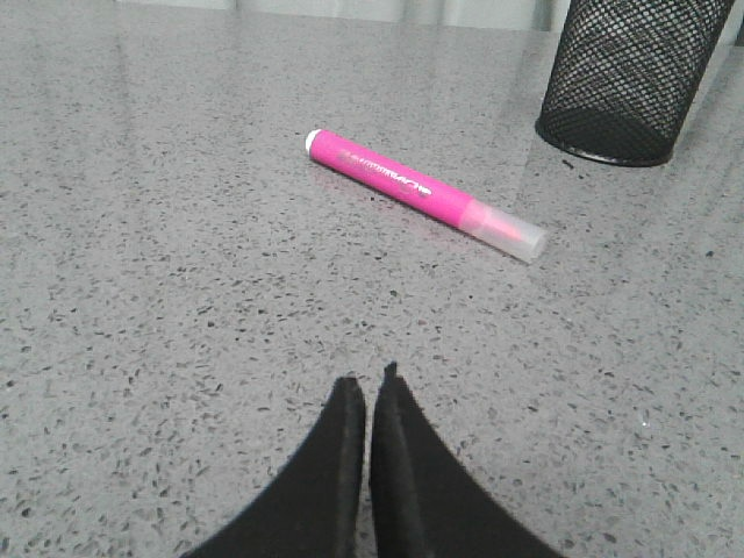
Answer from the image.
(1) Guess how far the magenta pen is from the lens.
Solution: 261 mm, roughly.
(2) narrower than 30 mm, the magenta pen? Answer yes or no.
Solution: Yes.
